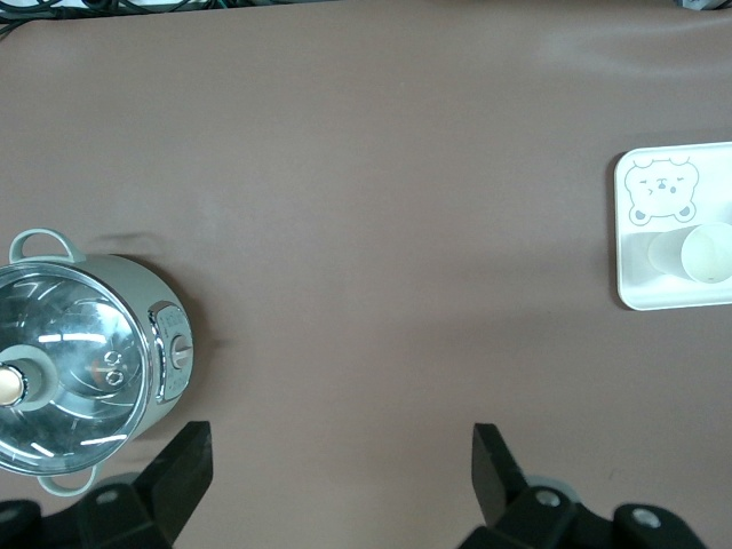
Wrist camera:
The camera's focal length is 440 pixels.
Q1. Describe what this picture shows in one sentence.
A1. Dark gripper parts reach in from the bottom over a brownish-grey tabletop, with a pale electric cooking pot with a clear lid on the left and a white tray holding a white cup on the right.

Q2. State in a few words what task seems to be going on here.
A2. Robot handling kitchenware on a table

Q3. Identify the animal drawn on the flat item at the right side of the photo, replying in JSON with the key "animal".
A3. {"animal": "bear"}

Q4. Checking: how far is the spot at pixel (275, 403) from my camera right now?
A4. About 63.1 cm.

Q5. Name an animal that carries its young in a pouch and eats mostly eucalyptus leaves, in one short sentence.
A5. The koala carries its young in a pouch and eats mostly eucalyptus leaves.

